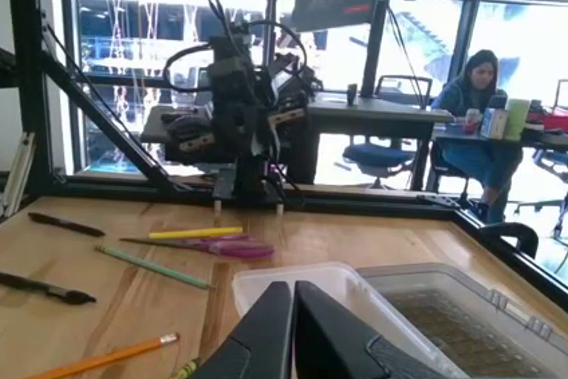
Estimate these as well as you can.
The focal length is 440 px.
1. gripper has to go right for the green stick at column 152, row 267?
Nope.
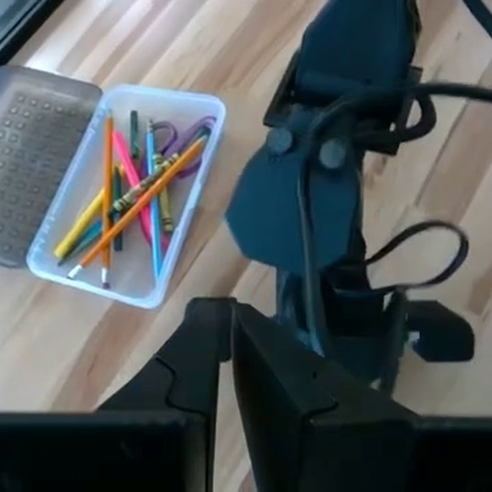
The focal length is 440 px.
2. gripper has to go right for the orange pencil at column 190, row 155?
Nope.
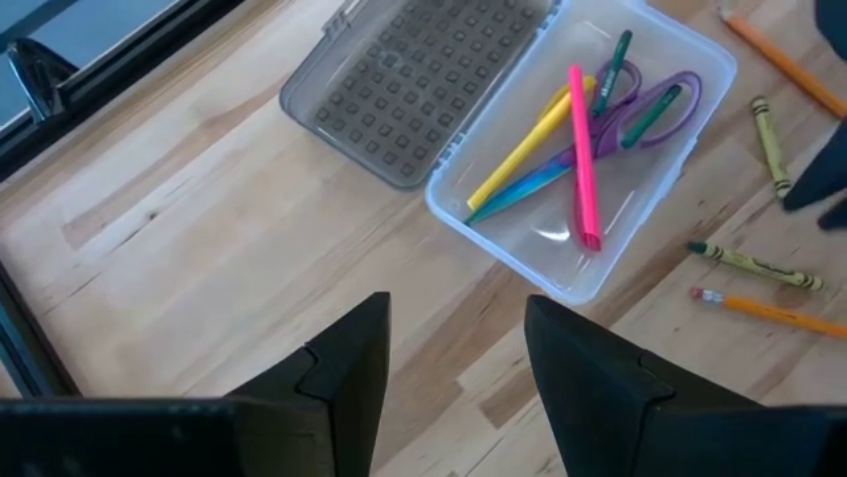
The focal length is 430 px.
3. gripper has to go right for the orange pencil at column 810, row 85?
Yep.
